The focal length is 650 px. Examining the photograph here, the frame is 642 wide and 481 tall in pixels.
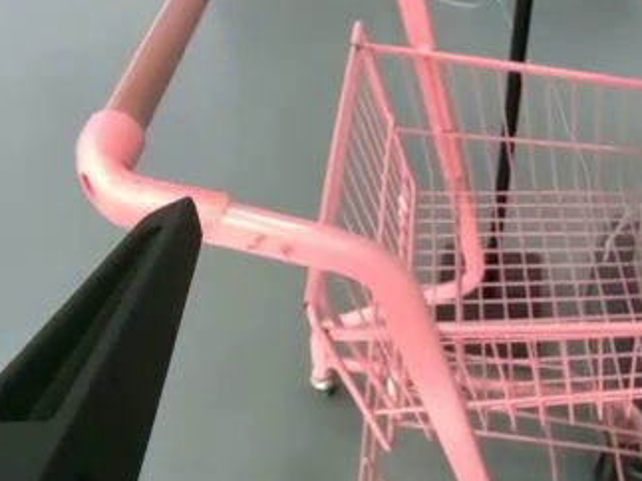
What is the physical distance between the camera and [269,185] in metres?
1.708

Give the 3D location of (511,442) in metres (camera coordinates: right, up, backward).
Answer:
(0.340, -0.361, -1.128)

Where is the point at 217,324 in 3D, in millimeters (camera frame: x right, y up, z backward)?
(-206, -174, -1373)

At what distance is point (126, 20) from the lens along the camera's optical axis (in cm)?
228.0

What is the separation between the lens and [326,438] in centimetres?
119.3

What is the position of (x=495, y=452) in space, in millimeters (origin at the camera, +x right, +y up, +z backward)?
(308, -373, -1116)

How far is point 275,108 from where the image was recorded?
6.304 feet

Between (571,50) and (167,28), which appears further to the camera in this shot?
(571,50)

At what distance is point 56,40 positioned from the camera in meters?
2.210

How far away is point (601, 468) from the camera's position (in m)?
1.060

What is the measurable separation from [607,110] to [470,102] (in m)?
0.397

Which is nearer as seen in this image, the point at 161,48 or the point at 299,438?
the point at 161,48

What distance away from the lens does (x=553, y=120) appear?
179.9cm

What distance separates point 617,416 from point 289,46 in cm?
153.7

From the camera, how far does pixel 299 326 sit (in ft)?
4.443

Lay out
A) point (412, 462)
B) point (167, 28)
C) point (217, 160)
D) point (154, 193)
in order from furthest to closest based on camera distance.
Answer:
1. point (217, 160)
2. point (412, 462)
3. point (167, 28)
4. point (154, 193)

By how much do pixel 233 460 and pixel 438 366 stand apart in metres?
0.836

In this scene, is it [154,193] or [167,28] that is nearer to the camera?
[154,193]

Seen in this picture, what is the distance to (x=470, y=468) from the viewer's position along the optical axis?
0.555 meters

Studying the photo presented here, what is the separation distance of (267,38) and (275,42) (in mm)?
38

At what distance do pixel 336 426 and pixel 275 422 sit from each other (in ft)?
0.373

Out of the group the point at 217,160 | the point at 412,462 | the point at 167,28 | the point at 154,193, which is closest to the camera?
the point at 154,193

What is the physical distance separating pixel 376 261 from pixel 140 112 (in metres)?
0.163
